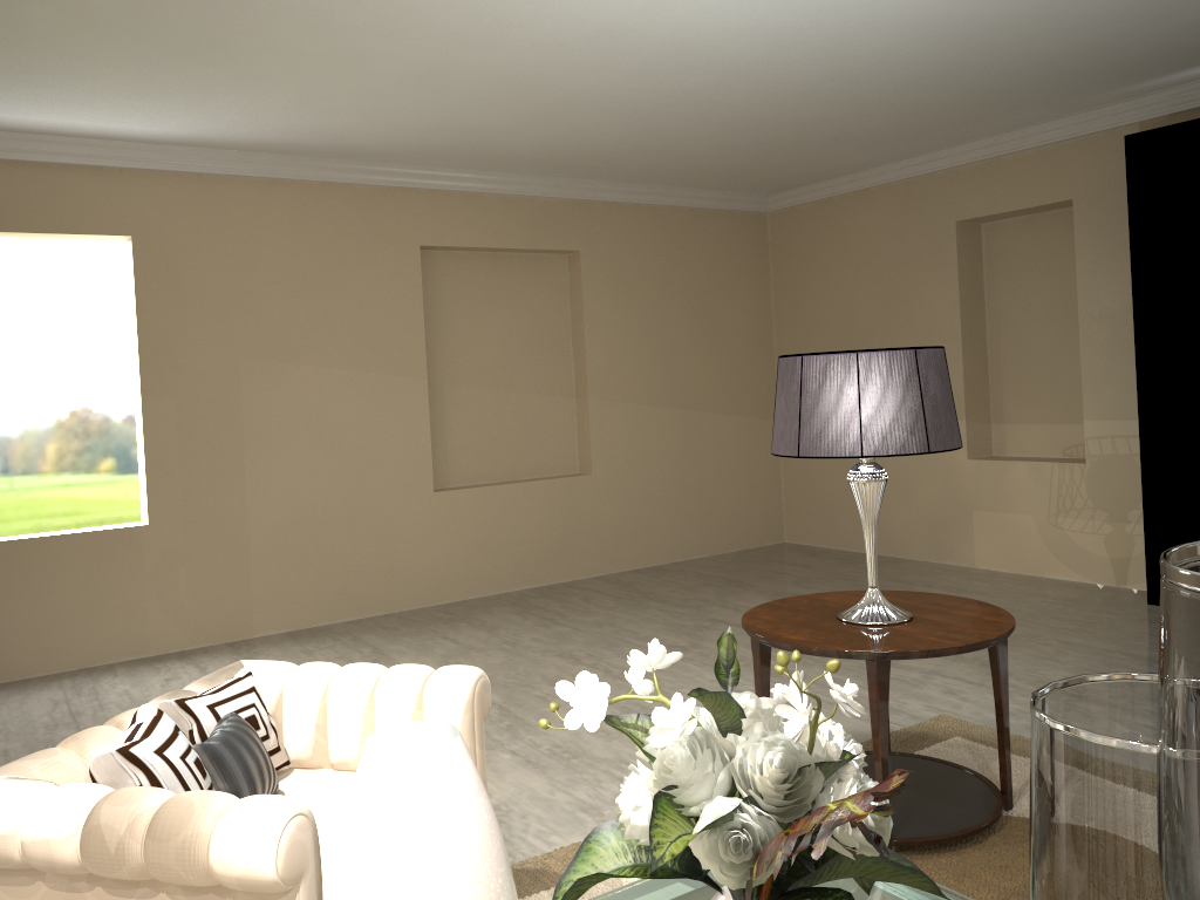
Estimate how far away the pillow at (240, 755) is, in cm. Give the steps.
Edge pixels: (228, 714), (269, 794)
Actual span ≈ 17.4 cm
Apparent span = √((269 − 228)² + (794 − 714)²) = 90 px
Focal length ≈ 1040 px
Distance from the camera = focal length × actual span / apparent span = 1040 × 17.4 / 90 = 201.1 cm
